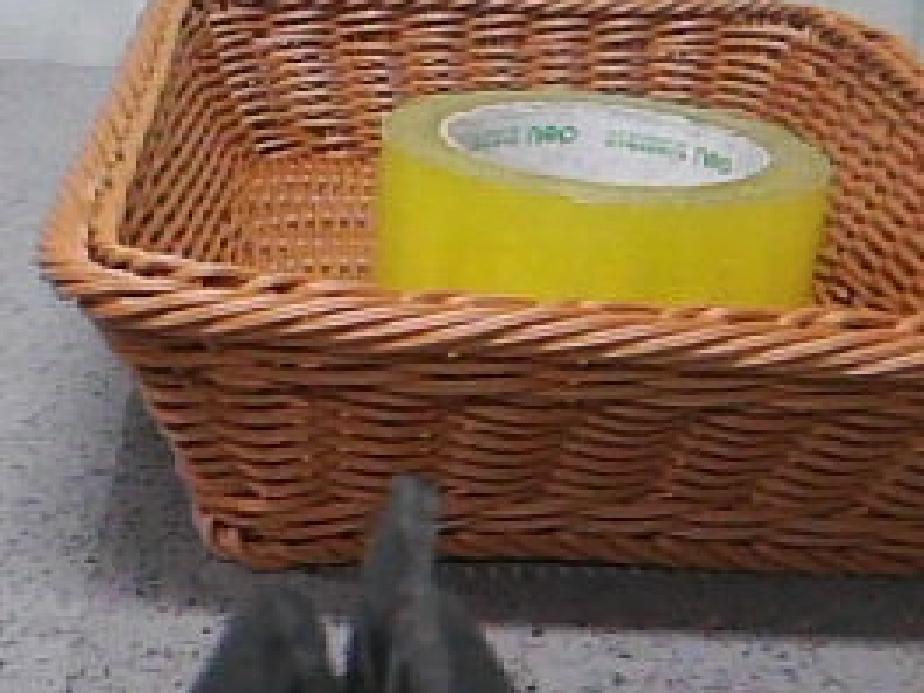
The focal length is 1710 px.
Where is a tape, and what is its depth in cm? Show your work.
Location: (516, 190)
Endpoints: (378, 185), (829, 207)
Size in the image = √((829 − 378)² + (207 − 185)²) = 452 px
Real size ≈ 10.6 cm
Distance = focal length × real size ÷ size in the image = 1710 × 10.6 ÷ 452 = 40.1 cm
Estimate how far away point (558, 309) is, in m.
0.298
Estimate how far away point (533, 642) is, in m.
0.324
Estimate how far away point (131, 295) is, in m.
0.296
